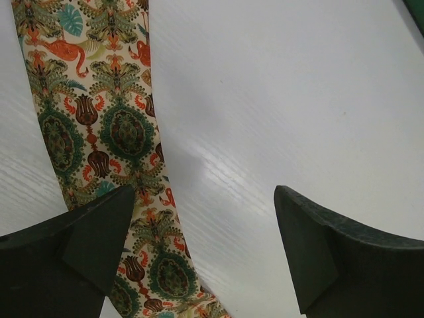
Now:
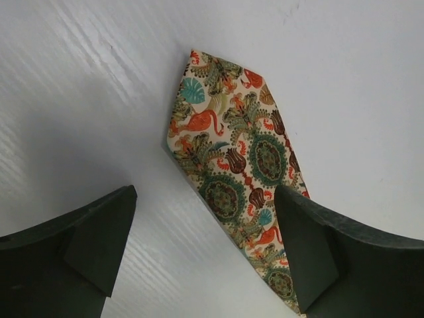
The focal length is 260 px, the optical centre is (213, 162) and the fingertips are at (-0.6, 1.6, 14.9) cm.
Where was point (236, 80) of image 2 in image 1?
[123, 44]
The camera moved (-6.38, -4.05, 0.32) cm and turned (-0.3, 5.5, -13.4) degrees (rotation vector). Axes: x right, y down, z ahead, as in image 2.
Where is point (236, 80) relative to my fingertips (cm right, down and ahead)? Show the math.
Same point in image 1: (123, 44)
Lens distortion: small
Corrected for the turn = (123, 44) rotated by (0.3, -5.5, 13.4) degrees = (126, 17)
Disparity in x = 126 - 236 = -110 px
Pixels from centre = 126 - 213 = -87 px
Depth = (focal length * move right - pixels from centre * move ahead) / disparity = (260 * (-6.38) - (-87) * 0.32) / (-110) = (-1658.8 - (-27.84)) / (-110) = -1630.96 / (-110) = 14.8 cm
Right of the camera = (x - centre x) * depth / focal length = (236 - 213) * 14.8 / 260 = 1.3 cm
Down from the camera = (y - centre y) * depth / focal length = (80 - 162) * 14.8 / 260 = -4.7 cm
From the fingertips = (right, down, depth) - fingertips = (1.3, -4.7, 14.8) - (-0.6, 1.6, 14.9) = (1.9, -6.3, -0.1) cm
Between the fingers? no
